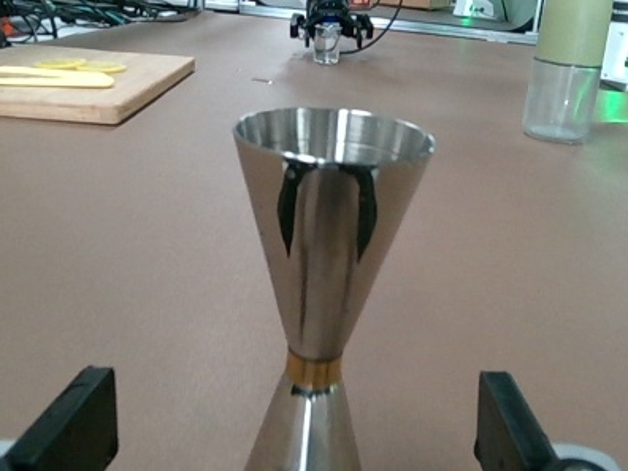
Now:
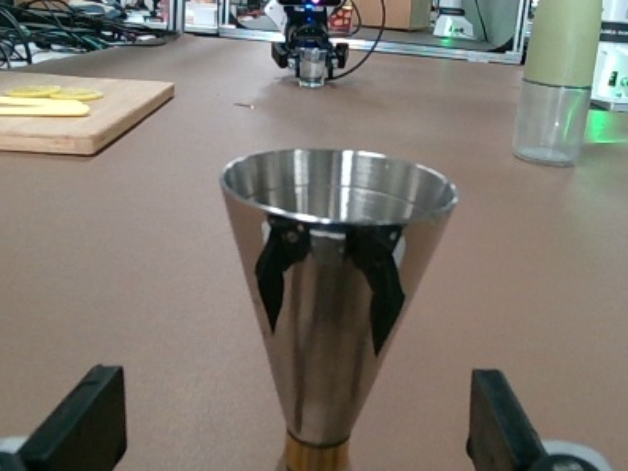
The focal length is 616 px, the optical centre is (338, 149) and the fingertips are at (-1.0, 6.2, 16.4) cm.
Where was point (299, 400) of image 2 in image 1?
[299, 320]
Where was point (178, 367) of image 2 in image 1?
[196, 312]
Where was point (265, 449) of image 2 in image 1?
[272, 381]
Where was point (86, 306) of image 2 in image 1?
[113, 258]
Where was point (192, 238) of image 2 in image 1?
[210, 202]
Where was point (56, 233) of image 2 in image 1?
[84, 194]
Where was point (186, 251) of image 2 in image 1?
[204, 212]
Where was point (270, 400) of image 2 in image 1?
[278, 341]
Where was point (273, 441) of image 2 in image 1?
[279, 374]
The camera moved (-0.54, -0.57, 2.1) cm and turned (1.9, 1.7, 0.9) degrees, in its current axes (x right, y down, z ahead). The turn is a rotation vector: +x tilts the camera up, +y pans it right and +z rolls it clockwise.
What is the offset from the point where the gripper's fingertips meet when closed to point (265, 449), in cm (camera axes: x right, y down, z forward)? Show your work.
Match in image 1: (272, 381)
Lens distortion: small
Corrected for the turn = (272, 381) rotated by (-1.9, -1.7, -0.9) degrees = (256, 407)
Parallax in y = 407 - 449 = -42 px
Pixels from centre = 407 - 149 = 258 px
Depth = (focal length * move down - pixels from centre * move ahead) / parallax = (616 * (-0.57) - 258 * 2.1) / (-42) = (-351.12 - 541.8) / (-42) = -892.92 / (-42) = 21.3 cm
Right of the camera = (x - centre x) * depth / focal length = (265 - 338) * 21.3 / 616 = -2.5 cm
Down from the camera = (y - centre y) * depth / focal length = (449 - 149) * 21.3 / 616 = 10.4 cm
From the fingertips = (right, down, depth) - fingertips = (-2.5, 10.4, 21.3) - (-1.0, 6.2, 16.4) = (-1.5, 4.2, 4.9) cm
Would closing now pinch that exact spot? no
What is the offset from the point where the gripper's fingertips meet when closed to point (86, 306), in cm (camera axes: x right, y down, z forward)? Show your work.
Match in image 1: (113, 258)
Lens distortion: small
Corrected for the turn = (113, 258) rotated by (-1.9, -1.7, -0.9) degrees = (92, 284)
Parallax in y = 284 - 306 = -22 px
Pixels from centre = 284 - 149 = 135 px
Depth = (focal length * move down - pixels from centre * move ahead) / parallax = (616 * (-0.57) - 135 * 2.1) / (-22) = (-351.12 - 283.5) / (-22) = -634.62 / (-22) = 28.8 cm
Right of the camera = (x - centre x) * depth / focal length = (86 - 338) * 28.8 / 616 = -11.8 cm
Down from the camera = (y - centre y) * depth / focal length = (306 - 149) * 28.8 / 616 = 7.3 cm
From the fingertips = (right, down, depth) - fingertips = (-11.8, 7.3, 28.8) - (-1.0, 6.2, 16.4) = (-10.8, 1.1, 12.4) cm
Would closing now pinch that exact spot? no
